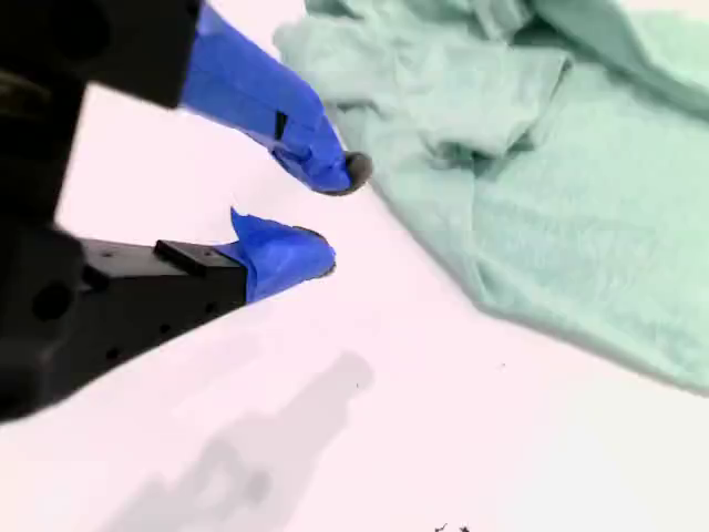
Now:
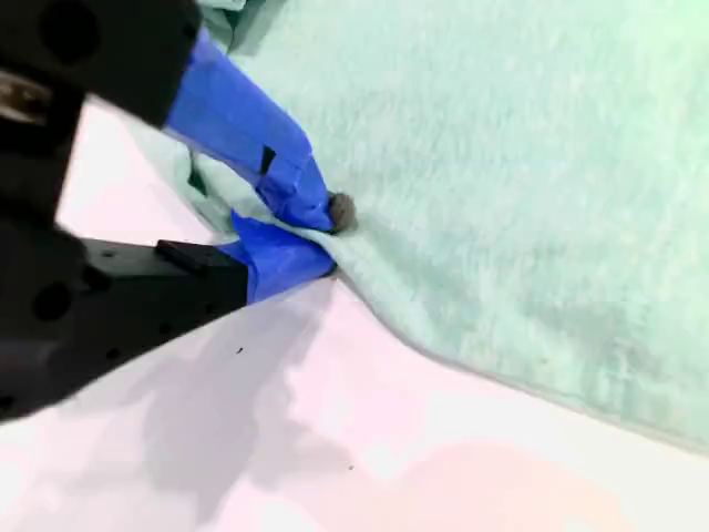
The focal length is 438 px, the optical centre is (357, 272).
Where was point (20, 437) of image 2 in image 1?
[183, 425]
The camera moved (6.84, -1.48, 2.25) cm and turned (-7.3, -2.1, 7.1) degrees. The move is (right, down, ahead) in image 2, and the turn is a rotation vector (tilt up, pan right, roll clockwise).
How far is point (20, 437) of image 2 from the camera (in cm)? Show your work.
Same point in image 1: (183, 425)
Lens distortion: small
Corrected for the turn = (183, 425) rotated by (7.3, 2.1, -7.1) degrees = (223, 381)
Parallax in x = 223 − 20 = 203 px
Pixels from centre = 223 − 357 = -134 px
Depth = (focal length × move right − pixels from centre × move ahead) ÷ parallax = (438 × 6.84 − (-134) × 2.25) ÷ 203 = (2995.92 − (-301.5)) ÷ 203 = 3297.42 ÷ 203 = 16.2 cm
